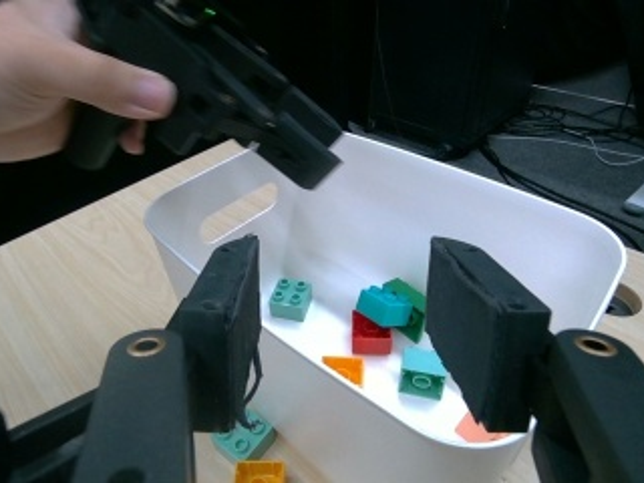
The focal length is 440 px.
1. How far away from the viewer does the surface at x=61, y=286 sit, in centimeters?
44.7
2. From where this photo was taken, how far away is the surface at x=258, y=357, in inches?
9.3
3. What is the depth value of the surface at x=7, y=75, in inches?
6.8
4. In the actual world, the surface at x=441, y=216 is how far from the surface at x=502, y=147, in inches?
70.0
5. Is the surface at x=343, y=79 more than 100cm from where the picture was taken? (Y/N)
Y.
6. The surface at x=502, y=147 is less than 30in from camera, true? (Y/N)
N.
